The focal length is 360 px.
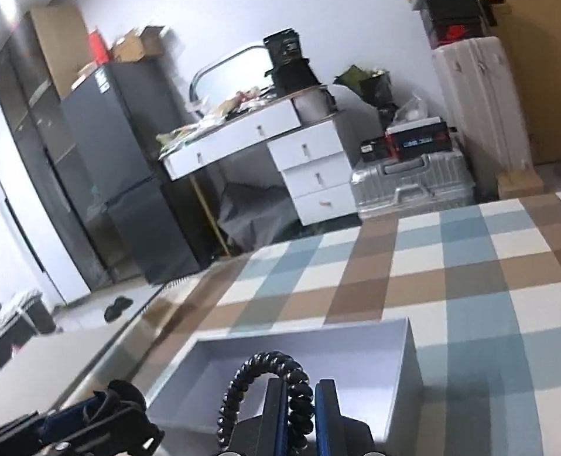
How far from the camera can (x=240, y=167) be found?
2337 mm

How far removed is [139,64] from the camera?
205.1 cm

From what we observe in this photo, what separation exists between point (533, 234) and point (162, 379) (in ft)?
1.560

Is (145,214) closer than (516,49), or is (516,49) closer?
(516,49)

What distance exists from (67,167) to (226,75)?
130.4 centimetres

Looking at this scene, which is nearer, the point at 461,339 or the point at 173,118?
the point at 461,339

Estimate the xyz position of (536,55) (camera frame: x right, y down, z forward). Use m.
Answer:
(1.339, -1.026, 1.444)

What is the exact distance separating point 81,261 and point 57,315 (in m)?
0.799

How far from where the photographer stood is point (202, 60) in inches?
83.65

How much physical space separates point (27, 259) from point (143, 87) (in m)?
2.003

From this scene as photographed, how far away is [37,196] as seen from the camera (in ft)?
8.181

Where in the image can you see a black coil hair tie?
(256, 363)

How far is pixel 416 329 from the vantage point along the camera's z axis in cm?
29.6

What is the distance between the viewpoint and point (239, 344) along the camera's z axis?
28.2 centimetres

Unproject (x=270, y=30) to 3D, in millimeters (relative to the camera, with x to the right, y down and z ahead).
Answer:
(-75, -1178, 1907)

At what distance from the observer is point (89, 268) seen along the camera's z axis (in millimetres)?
2670

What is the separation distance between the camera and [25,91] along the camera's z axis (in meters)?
2.100

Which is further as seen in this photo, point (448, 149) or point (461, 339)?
point (448, 149)

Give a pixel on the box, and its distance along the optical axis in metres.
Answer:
[402, 380], 0.177 metres
